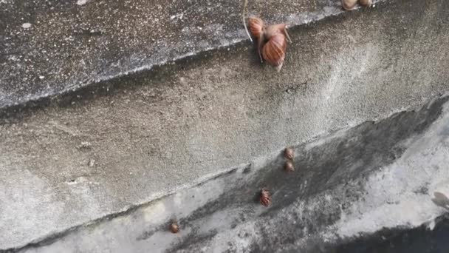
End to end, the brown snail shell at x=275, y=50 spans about 60 mm.
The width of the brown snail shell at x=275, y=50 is 37 mm.
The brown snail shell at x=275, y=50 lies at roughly 1116 mm from the camera.
